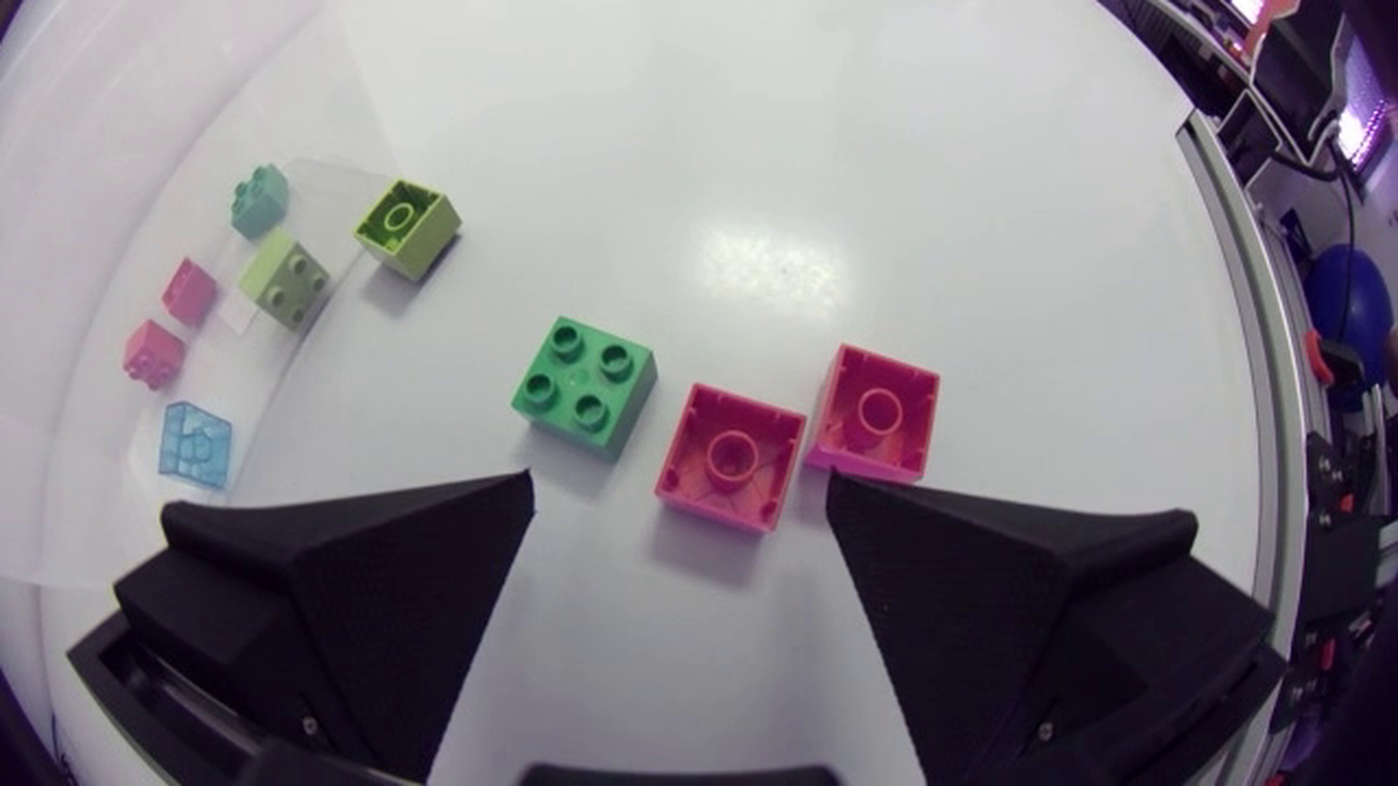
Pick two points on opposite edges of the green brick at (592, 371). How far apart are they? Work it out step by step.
True size ≈ 3.2 cm
Endpoints: (562, 435), (610, 335)
Apparent size = √((610 - 562)² + (435 - 335)²) = 111 px
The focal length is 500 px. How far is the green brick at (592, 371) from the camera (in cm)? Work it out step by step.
Distance = focal length · true size / apparent size = 500 · 3.2 / 111 = 14.4 cm
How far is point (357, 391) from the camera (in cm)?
16.0
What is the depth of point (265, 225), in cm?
13.1
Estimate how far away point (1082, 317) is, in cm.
15.8
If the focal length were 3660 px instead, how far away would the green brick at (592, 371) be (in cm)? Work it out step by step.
Distance = focal length · true size / apparent size = 3660 · 3.2 / 111 = 105.5 cm
